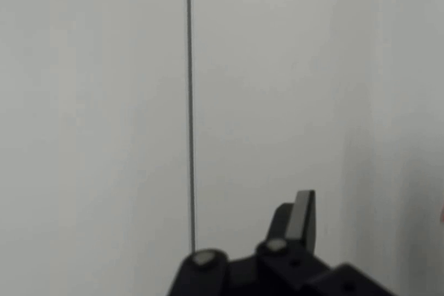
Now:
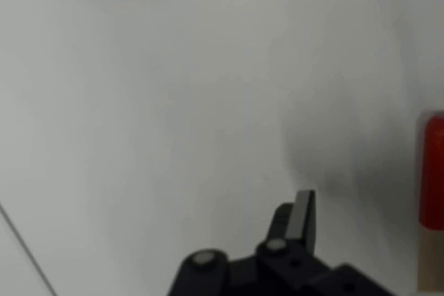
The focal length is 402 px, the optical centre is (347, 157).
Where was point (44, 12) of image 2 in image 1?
out of view
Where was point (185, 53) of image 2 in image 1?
out of view
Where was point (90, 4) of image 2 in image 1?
out of view
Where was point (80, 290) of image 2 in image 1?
[220, 93]
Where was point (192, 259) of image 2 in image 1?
on the gripper
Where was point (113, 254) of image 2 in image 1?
[259, 70]
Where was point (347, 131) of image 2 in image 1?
out of view
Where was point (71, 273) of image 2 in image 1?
[221, 77]
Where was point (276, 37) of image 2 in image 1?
out of view
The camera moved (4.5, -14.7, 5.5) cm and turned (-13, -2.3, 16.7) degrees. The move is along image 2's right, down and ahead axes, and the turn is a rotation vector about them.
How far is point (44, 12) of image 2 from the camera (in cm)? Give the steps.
Same point in image 1: out of view, so can't triangulate
Depth by eye ≈ 16.2 cm
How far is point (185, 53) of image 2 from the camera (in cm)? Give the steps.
Same point in image 1: out of view, so can't triangulate
Depth by eye ≈ 16.6 cm
